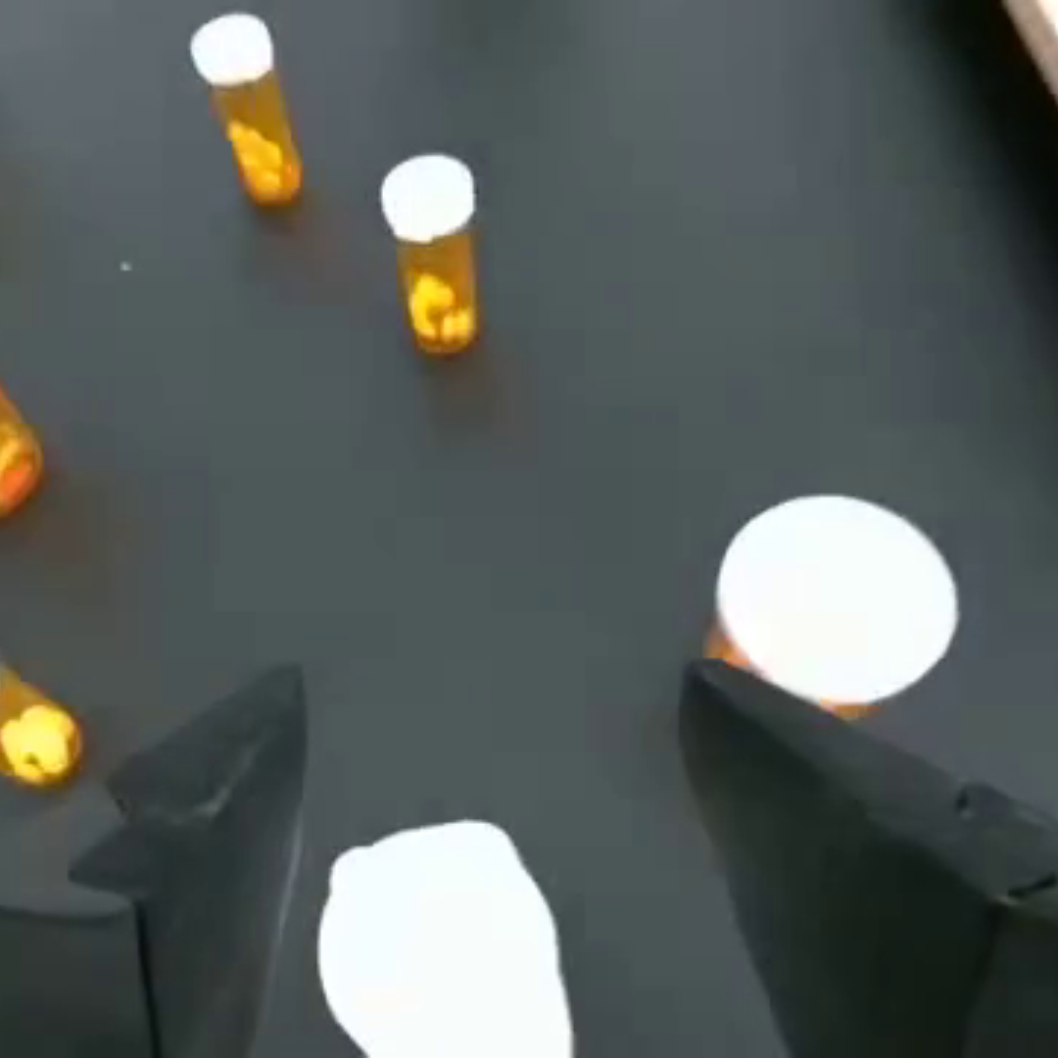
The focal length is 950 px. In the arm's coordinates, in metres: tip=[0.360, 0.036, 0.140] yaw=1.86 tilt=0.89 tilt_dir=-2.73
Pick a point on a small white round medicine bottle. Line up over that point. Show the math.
Small white round medicine bottle: pixel (442, 938)
Spot straight below the gripper: (535, 903)
Offset right in the picture ≈ -0.014 m
Offset up in the picture ≈ -0.018 m
Picture right, in the arm's axes = (cos(yaw), sin(yaw)) = (cos(1.86), sin(1.86)) = (-0.285, 0.958)
Picture up, in the arm's axes = (-sin(yaw), cos(yaw)) = (-0.958, -0.285)
Move = offset right × picture right + offset up × picture up = -0.014 × (-0.285, 0.958) + (-0.018) × (-0.958, -0.285) = (0.021, -0.008) m
Target = tip + move = (0.360, 0.036) + (0.021, -0.008) = (0.381, 0.028) m
Distance to move = √(0.021² + (-0.008)²) = 0.022 m
Lined up already (within 0.02 m)? 0.022 ≥ 0.02, so no
